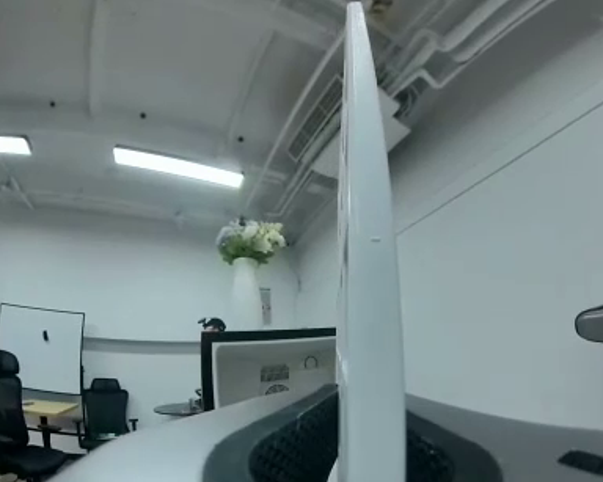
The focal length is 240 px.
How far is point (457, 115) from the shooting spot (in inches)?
68.27

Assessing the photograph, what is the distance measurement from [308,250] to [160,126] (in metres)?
2.473

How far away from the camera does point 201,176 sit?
7.293ft

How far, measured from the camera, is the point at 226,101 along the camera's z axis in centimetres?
220.5

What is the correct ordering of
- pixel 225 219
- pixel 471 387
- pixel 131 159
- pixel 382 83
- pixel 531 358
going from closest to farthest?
pixel 531 358 → pixel 471 387 → pixel 382 83 → pixel 131 159 → pixel 225 219

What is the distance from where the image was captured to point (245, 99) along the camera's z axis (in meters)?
2.218

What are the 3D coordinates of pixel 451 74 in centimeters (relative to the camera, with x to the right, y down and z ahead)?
(100.8, -123.4, 132.5)

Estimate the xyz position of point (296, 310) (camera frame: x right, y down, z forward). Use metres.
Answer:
(-0.099, 1.044, 3.517)

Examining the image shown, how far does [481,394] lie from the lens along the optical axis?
42.88 inches

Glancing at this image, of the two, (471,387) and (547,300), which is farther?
(471,387)

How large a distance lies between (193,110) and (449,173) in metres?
2.483

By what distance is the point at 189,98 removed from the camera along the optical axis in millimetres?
2119

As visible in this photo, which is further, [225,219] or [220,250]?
[225,219]

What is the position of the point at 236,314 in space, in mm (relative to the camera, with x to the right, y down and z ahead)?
(-184, 200, 638)

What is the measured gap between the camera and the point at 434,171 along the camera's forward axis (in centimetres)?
188.1

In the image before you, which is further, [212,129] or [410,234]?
[212,129]

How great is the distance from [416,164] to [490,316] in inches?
60.29

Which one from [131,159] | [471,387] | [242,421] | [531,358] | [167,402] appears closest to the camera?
[242,421]

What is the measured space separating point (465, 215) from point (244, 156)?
238.2cm

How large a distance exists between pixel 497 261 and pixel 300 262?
283.3 centimetres

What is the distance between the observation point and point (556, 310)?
0.840 m

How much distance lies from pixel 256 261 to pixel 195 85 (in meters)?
2.173

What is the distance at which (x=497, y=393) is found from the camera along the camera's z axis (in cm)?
100.1
